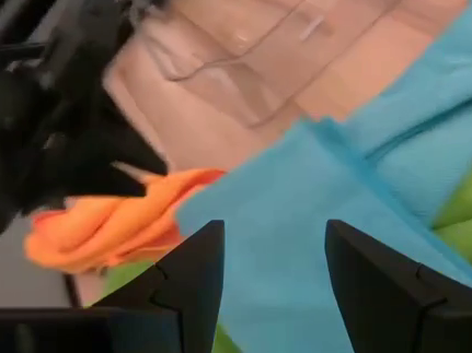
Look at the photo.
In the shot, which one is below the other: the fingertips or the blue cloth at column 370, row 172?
The fingertips appear below the blue cloth at column 370, row 172 in the shot.

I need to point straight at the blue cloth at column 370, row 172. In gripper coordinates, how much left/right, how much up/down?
The in-plane displacement from the gripper axis to the blue cloth at column 370, row 172 amounts to 6.8 cm to the right and 2.2 cm down.

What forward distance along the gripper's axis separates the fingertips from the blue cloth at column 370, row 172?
11.2 cm or so.

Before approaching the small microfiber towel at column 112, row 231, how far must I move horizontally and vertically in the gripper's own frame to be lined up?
The in-plane displacement from the gripper axis to the small microfiber towel at column 112, row 231 amounts to 15.1 cm to the left and 13.3 cm down.

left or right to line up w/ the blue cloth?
It's right for the blue cloth.

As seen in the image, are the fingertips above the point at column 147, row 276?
Yes.

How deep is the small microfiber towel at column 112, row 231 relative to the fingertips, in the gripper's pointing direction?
The small microfiber towel at column 112, row 231: 23.2 cm.

